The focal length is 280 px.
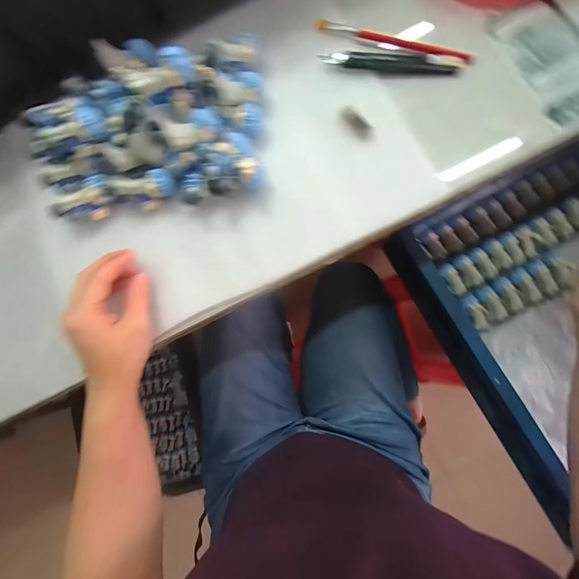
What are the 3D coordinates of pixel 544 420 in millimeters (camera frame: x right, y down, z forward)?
(401, 206, 439)

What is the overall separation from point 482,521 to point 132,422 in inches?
37.17

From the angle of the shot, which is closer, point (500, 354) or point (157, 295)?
point (157, 295)

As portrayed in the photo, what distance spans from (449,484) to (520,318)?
25.37 inches

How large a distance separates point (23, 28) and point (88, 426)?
397 mm

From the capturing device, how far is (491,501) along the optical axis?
2.358ft

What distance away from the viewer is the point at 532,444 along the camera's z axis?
0.369m

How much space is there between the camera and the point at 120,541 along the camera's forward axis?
25.3 centimetres

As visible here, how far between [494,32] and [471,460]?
3.058 feet

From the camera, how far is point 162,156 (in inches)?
10.91

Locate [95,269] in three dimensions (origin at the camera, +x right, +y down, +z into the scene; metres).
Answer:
(-0.174, -0.018, 0.251)

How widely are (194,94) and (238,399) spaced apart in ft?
1.252

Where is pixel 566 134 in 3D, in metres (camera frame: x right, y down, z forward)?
(0.270, -0.151, 0.273)

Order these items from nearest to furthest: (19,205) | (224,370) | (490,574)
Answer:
(490,574) → (19,205) → (224,370)

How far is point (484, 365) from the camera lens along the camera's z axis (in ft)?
1.285

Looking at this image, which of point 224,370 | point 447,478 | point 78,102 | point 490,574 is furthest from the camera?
point 447,478

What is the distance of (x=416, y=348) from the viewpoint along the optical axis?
0.893m

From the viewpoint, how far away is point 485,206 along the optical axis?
48.7 cm

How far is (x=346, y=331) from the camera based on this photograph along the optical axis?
1.489 ft

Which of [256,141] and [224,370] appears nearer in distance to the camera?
[256,141]

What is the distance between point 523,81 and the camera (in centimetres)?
28.6

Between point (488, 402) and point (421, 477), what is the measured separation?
161 mm
